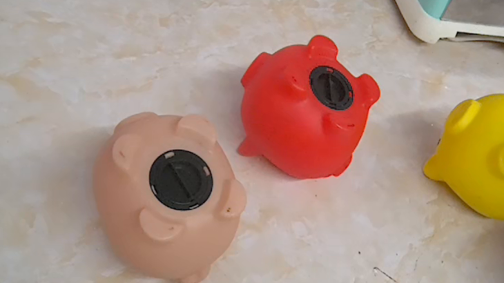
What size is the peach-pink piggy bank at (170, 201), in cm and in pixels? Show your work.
True size ≈ 12.0 cm
Edges: (129, 117), (206, 275)
Apparent size = sqrt((206 - 129)^2 + (275 - 117)^2) = 176 px
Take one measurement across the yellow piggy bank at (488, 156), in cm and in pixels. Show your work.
True size ≈ 11.2 cm
Edges: (486, 96), (492, 217)
Apparent size = sqrt((492 - 486)^2 + (217 - 96)^2) = 121 px
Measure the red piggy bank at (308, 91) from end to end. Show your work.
True size ≈ 11.3 cm
Edges: (276, 165), (331, 41)
Apparent size = sqrt((331 - 276)^2 + (165 - 41)^2) = 136 px
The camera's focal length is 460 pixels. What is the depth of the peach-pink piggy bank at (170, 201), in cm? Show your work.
Depth = focal length * true size / apparent size = 460 * 12.0 / 176 = 31.4 cm
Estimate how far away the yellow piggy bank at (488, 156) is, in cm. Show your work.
Depth = focal length * true size / apparent size = 460 * 11.2 / 121 = 42.6 cm
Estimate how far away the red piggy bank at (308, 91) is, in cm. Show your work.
Depth = focal length * true size / apparent size = 460 * 11.3 / 136 = 38.2 cm
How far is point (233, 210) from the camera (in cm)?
32.1
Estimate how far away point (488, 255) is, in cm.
46.0
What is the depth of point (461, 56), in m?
0.626
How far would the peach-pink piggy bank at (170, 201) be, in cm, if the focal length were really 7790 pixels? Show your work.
Depth = focal length * true size / apparent size = 7790 * 12.0 / 176 = 531.1 cm
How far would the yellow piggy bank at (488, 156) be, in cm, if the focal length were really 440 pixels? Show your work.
Depth = focal length * true size / apparent size = 440 * 11.2 / 121 = 40.7 cm
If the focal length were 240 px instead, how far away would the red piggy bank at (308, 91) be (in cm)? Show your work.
Depth = focal length * true size / apparent size = 240 * 11.3 / 136 = 19.9 cm
